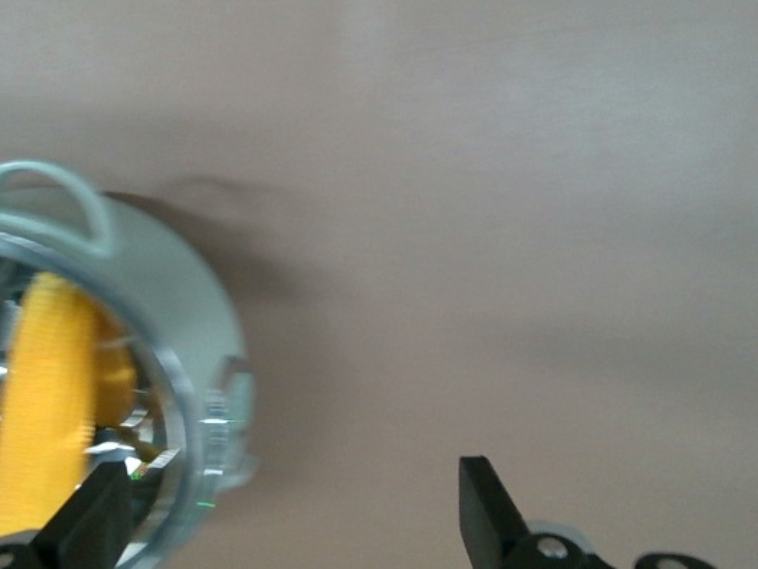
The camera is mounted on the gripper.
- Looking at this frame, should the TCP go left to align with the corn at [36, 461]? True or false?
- True
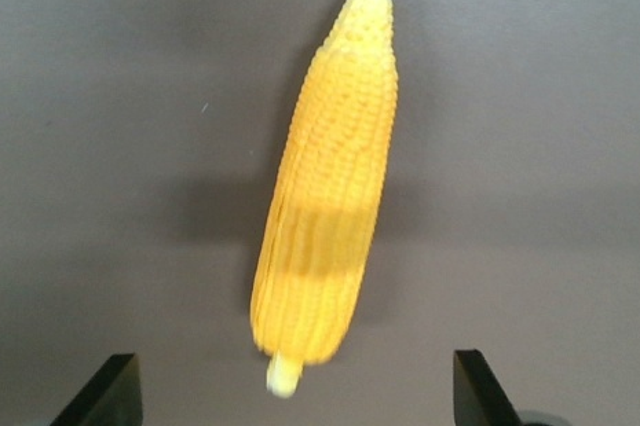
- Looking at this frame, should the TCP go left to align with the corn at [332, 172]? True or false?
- False
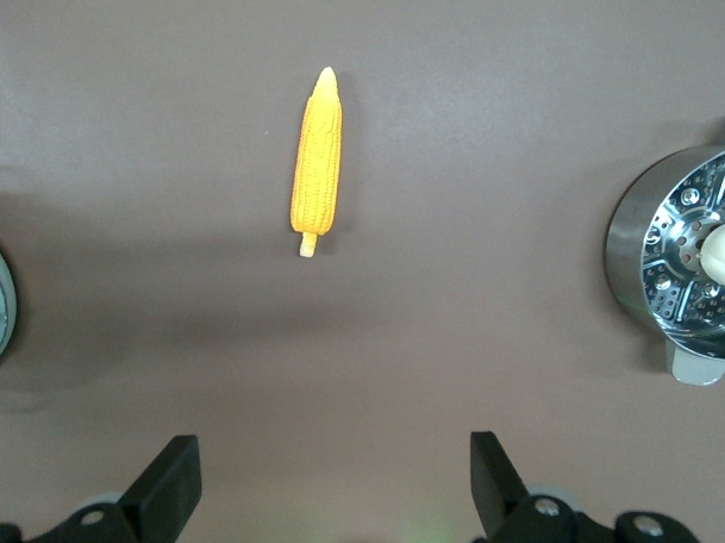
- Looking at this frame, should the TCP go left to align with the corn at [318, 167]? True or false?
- True
